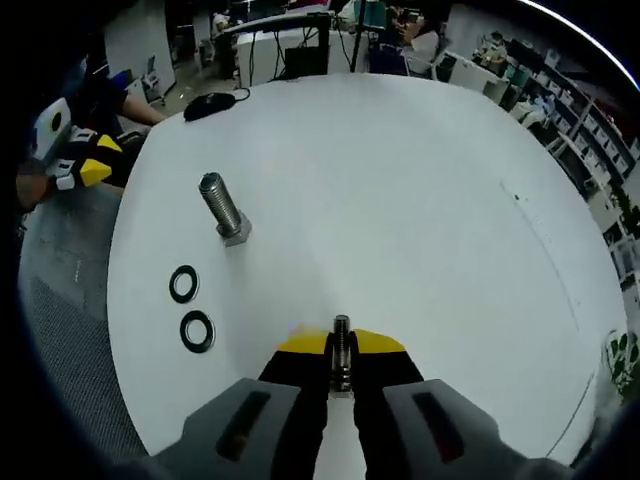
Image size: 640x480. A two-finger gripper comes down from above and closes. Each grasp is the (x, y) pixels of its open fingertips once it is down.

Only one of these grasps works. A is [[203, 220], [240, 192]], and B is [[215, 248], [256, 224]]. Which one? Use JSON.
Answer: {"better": "A", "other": "misses"}

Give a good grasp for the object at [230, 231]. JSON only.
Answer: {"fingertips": [[202, 223], [245, 195]]}

